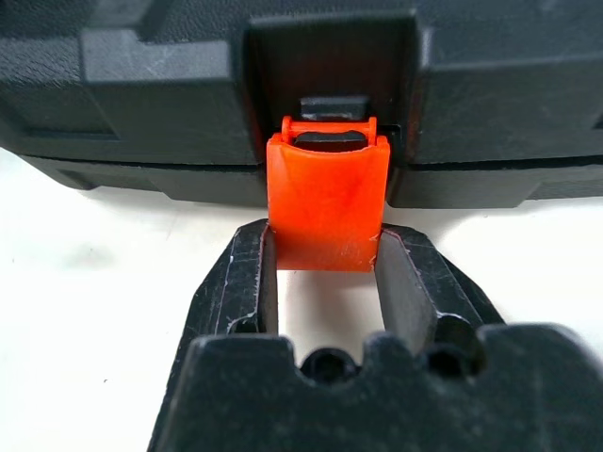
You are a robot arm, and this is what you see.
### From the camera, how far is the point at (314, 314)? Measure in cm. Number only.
11.6

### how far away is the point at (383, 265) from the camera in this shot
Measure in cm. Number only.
9.7

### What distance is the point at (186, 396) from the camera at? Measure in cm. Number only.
5.2

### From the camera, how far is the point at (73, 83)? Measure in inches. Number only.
3.0

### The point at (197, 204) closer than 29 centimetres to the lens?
yep

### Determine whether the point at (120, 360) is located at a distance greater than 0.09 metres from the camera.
yep

